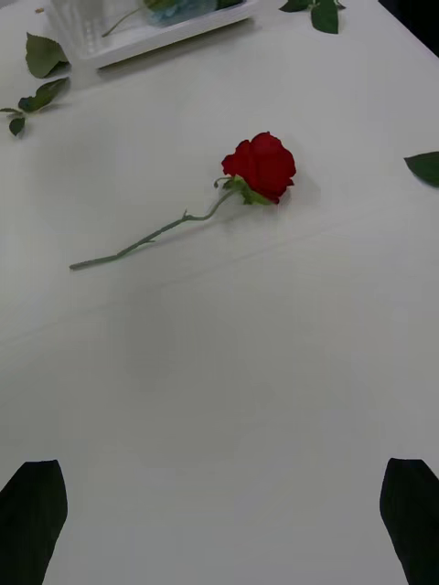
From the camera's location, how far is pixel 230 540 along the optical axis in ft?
1.006

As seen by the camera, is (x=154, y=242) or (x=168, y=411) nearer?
(x=168, y=411)

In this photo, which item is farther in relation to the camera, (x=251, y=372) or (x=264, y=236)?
(x=264, y=236)

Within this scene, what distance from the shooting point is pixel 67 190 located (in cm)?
53.0

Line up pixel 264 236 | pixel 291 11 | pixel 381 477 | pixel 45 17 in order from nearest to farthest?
pixel 381 477, pixel 264 236, pixel 291 11, pixel 45 17

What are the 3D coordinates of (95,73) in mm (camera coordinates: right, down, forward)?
(-219, -405, 653)

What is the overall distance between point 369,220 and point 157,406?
31.8 cm

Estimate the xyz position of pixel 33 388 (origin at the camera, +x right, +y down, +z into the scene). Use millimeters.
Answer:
(-203, 107, 400)

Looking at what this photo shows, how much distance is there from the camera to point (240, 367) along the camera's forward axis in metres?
0.371

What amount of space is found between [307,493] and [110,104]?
2.069ft

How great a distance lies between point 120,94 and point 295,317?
0.499 metres

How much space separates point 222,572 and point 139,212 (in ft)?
1.336

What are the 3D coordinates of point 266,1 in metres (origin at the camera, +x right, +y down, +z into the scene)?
(0.095, -0.539, 0.655)

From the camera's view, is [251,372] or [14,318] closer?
[251,372]

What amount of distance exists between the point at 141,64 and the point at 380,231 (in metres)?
0.523

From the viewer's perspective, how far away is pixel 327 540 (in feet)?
0.969

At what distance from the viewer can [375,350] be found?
356mm

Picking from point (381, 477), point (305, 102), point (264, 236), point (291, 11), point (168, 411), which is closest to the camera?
point (381, 477)

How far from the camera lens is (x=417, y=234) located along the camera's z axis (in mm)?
403

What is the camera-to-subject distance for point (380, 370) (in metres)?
0.347

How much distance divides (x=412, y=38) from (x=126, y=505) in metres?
0.737

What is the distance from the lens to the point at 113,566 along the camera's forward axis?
1.026ft

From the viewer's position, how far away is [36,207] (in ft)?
1.725
